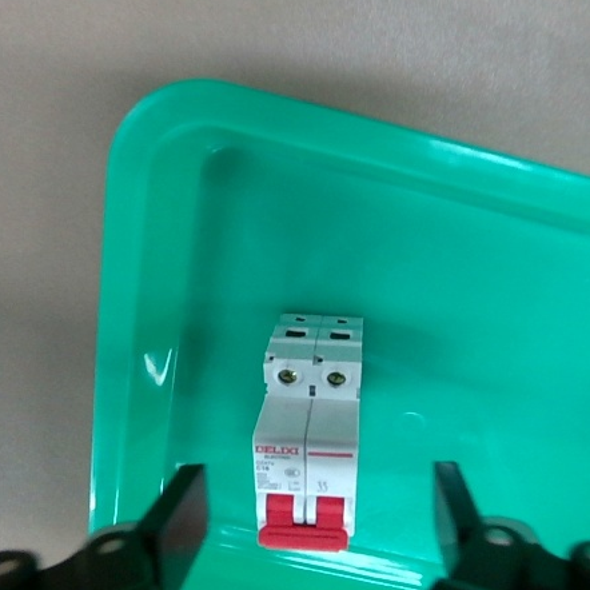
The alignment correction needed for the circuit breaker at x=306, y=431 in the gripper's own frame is 0.5 cm left and 1.2 cm up.
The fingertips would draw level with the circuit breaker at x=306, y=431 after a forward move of 1.2 cm.
